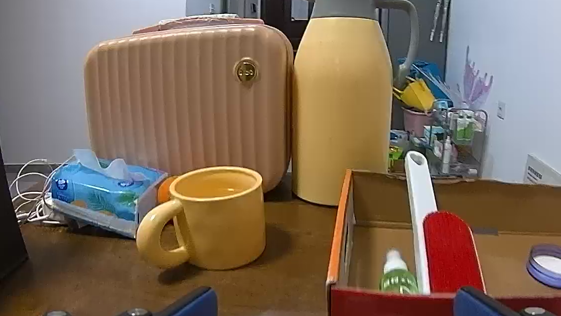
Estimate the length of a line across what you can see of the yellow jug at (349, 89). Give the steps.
True size ≈ 13.6 cm
Edge pixels: (293, 83), (393, 95)
Size in pixels = √((393 - 293)² + (95 - 83)²) = 101 px
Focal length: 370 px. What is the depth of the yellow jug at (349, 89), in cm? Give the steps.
Depth = focal length · true size / size in pixels = 370 · 13.6 / 101 = 49.8 cm
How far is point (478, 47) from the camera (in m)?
2.09
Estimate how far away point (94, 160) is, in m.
0.39
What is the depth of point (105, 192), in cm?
37.0
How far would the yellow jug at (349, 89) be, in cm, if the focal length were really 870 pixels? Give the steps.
Depth = focal length · true size / size in pixels = 870 · 13.6 / 101 = 117.1 cm
